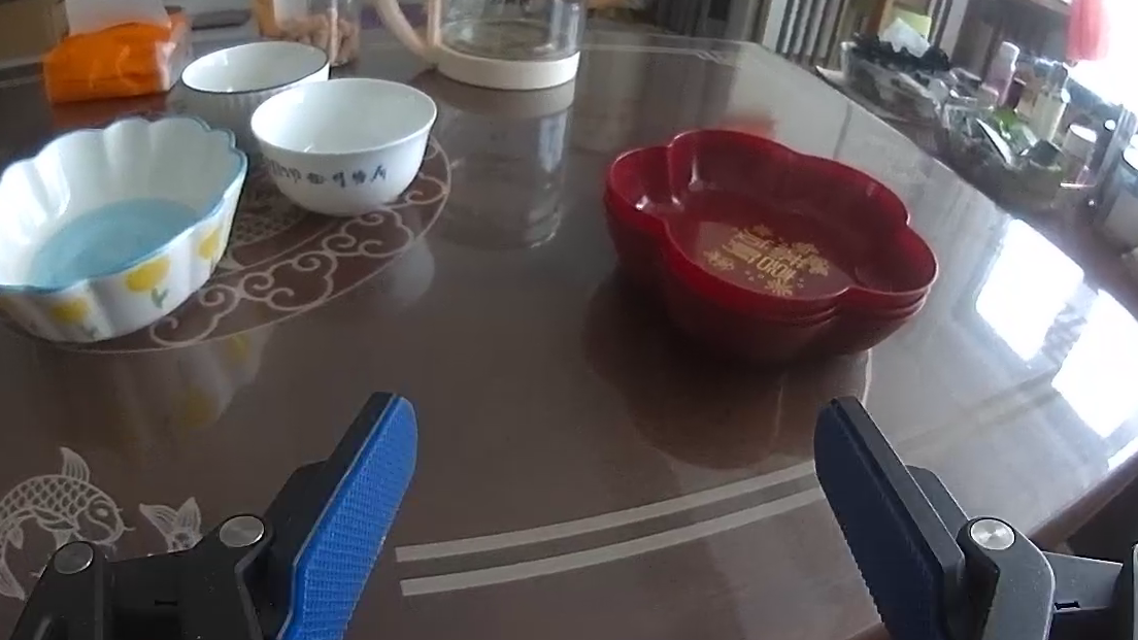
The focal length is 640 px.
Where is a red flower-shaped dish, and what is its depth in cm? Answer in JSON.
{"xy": [773, 250], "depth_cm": 35.2}
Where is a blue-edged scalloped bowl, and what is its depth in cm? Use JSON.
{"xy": [92, 236], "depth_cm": 28.1}
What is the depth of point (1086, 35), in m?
2.018
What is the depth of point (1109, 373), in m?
0.323
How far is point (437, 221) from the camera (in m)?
0.368
